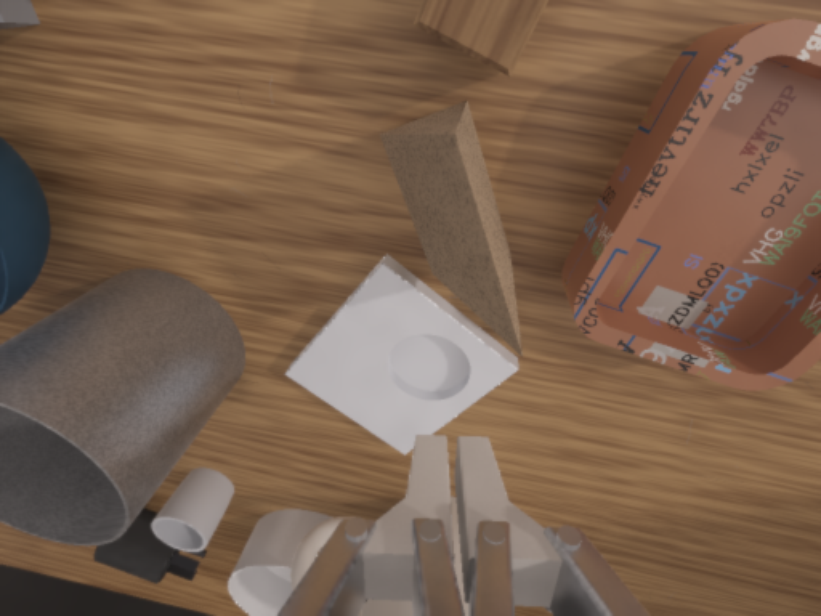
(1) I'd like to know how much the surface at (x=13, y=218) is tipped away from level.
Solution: 80 deg.
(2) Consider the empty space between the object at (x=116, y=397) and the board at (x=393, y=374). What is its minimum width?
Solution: 22mm.
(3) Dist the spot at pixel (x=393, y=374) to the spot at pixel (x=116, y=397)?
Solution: 101mm.
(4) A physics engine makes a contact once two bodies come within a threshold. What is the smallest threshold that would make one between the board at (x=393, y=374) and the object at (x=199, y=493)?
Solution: 104mm.
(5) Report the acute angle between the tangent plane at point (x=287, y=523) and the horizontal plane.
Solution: 89 deg.
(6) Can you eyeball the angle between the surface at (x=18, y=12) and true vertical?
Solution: 0 deg.
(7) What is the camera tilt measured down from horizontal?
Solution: 58 deg.
